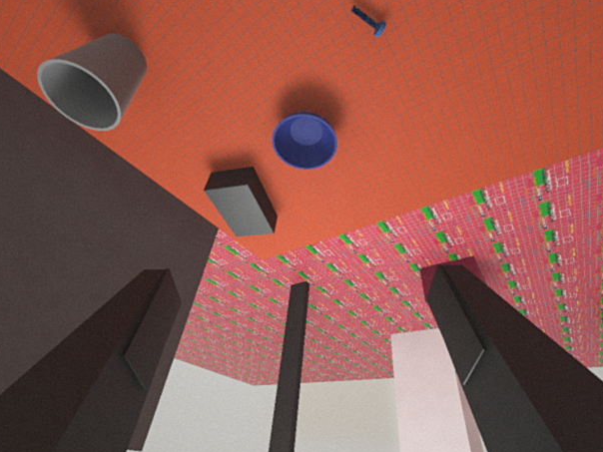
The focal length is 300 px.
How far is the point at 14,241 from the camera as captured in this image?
1.728ft

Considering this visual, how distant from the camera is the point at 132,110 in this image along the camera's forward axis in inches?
16.16

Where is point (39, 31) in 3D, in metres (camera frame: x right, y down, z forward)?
(-0.293, -0.217, 0.343)

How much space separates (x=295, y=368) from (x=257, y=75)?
198.9 centimetres

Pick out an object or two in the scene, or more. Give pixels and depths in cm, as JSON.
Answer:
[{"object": "cup", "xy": [86, 92], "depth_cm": 33.7}, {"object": "box", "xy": [242, 202], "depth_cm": 47.0}, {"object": "bowl", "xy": [304, 141], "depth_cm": 41.6}, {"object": "bolt", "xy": [369, 21], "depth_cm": 29.3}]

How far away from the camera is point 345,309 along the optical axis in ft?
9.01

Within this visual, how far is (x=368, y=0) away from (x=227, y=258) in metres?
2.11

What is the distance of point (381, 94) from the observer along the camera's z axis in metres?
0.36

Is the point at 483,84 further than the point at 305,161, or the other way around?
the point at 305,161

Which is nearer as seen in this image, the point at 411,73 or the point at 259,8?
the point at 259,8

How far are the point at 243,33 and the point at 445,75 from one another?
225 millimetres

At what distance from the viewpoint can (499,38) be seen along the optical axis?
0.30 meters

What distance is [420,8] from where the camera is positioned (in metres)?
0.29

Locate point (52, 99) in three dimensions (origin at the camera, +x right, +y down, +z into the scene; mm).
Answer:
(-248, -126, 306)

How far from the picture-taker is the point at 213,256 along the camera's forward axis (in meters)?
2.25

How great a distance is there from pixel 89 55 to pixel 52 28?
107 millimetres

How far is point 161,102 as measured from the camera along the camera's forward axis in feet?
1.30
